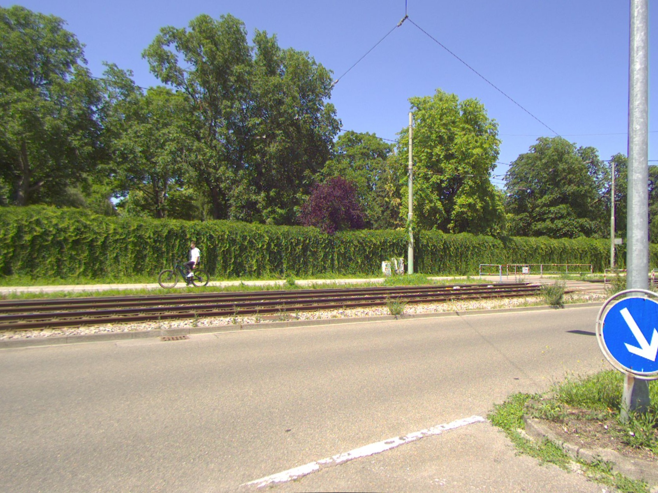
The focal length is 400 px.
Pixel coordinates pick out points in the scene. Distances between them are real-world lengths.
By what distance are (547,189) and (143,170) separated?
4021 centimetres

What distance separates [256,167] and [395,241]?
38.8 ft

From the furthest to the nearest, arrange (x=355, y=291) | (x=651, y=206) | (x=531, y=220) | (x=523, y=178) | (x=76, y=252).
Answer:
(x=651, y=206) → (x=523, y=178) → (x=531, y=220) → (x=76, y=252) → (x=355, y=291)

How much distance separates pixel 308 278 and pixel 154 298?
889cm

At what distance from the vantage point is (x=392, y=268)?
2592cm

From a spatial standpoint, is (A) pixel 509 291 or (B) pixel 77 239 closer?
(A) pixel 509 291

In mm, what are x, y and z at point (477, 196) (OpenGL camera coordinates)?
(11403, 3724, -30814)

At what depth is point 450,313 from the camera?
10.4 metres

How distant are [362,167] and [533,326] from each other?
3961 centimetres

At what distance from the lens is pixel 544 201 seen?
1762 inches

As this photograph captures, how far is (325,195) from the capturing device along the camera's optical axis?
78.5 ft

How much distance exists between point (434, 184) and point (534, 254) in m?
10.2

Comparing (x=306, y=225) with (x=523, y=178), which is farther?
(x=523, y=178)

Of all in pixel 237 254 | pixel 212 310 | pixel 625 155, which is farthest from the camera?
pixel 625 155

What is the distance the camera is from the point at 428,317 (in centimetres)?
968

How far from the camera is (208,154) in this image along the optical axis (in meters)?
26.0

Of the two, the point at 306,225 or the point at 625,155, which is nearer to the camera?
the point at 306,225

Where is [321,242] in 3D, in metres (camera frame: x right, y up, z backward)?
(-0.43, 0.25, -23.55)

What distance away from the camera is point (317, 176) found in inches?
1108

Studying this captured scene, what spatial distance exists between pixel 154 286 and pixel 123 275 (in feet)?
13.7

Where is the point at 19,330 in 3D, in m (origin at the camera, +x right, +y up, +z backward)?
(-5.93, -1.54, -7.95)

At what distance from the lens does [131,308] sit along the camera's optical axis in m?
10.6

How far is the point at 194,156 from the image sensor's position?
25499mm
